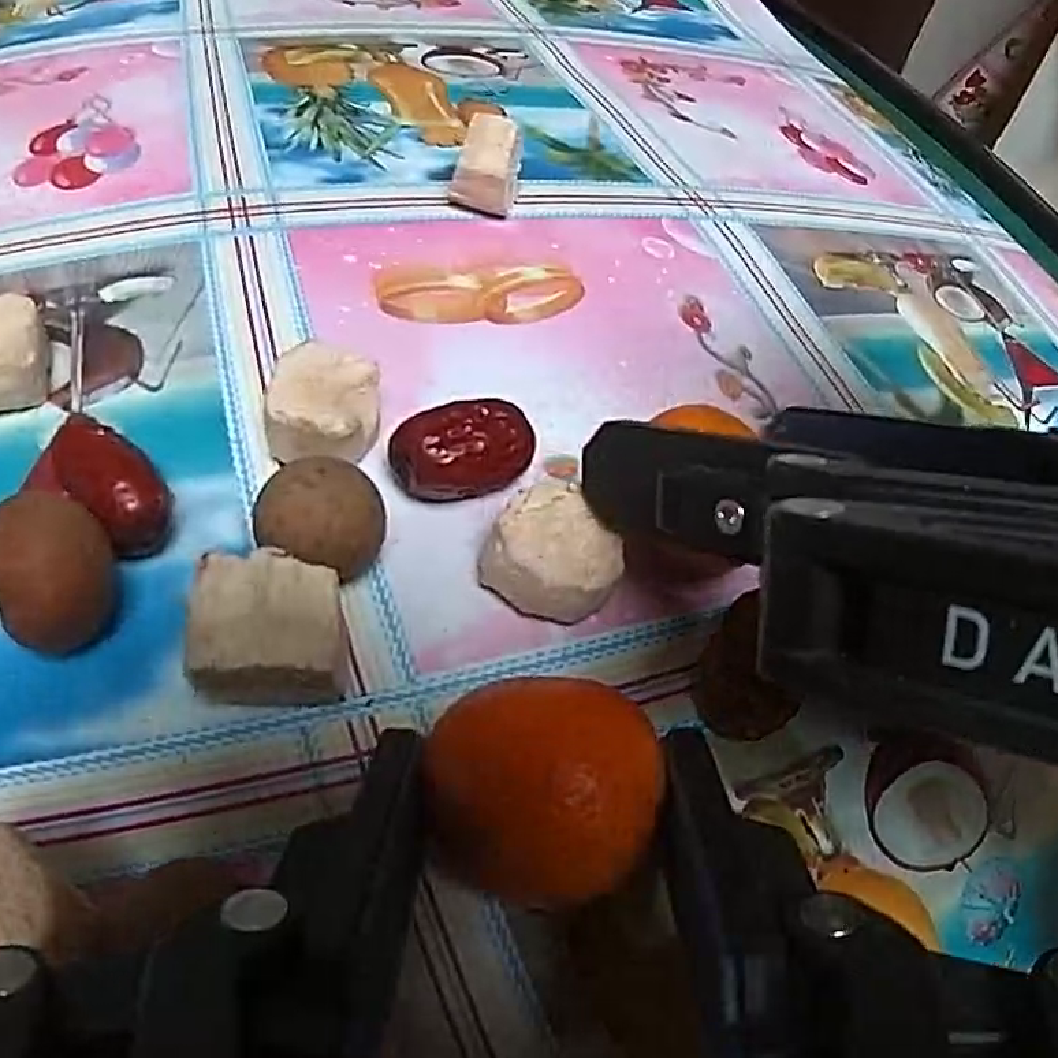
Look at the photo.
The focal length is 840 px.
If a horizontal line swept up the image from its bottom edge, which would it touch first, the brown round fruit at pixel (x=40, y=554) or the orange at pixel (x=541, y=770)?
The orange.
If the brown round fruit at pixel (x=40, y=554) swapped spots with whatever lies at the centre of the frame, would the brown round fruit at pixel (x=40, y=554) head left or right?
Right.
